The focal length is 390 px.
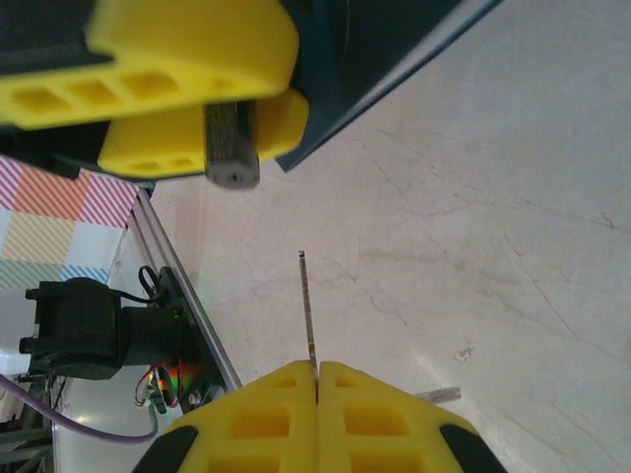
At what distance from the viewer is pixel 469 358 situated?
202 millimetres

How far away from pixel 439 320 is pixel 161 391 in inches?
13.21

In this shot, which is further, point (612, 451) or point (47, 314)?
point (47, 314)

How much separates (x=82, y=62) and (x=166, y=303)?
444mm

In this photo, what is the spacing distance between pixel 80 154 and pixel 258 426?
0.09m

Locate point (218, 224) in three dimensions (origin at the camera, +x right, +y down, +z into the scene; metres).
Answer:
(-0.103, -0.015, 0.430)

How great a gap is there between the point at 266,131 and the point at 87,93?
1.75 inches

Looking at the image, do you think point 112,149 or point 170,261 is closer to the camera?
point 112,149

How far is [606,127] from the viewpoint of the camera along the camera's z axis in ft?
0.57

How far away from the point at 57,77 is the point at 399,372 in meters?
0.22

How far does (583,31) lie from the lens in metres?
0.19

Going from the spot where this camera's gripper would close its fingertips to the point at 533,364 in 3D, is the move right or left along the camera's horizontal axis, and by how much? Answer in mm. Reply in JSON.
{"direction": "right", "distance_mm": 103}

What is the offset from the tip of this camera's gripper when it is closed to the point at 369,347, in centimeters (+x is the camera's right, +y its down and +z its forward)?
(3.6, 3.6, 15.8)

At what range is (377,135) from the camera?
27.5cm

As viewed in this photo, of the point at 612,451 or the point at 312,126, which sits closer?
the point at 312,126

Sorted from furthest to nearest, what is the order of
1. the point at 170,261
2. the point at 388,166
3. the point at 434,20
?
the point at 170,261
the point at 388,166
the point at 434,20

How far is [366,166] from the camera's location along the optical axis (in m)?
0.28

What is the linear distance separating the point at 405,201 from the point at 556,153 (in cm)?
8.7

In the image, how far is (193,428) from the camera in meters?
0.06

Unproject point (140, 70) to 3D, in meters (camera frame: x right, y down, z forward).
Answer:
(-0.031, -0.031, 0.071)

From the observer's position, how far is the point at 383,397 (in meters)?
0.07

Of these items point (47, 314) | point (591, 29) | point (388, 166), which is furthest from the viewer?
point (47, 314)

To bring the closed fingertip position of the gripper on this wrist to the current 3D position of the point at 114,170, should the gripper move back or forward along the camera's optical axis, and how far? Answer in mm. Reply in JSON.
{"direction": "forward", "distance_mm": 27}

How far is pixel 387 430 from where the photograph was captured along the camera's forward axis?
7.1 centimetres

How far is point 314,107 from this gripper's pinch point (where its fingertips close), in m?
0.07

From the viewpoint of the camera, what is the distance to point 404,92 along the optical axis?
26.3 centimetres

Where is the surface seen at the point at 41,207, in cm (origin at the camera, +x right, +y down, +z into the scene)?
(-41.5, -4.7, 59.3)
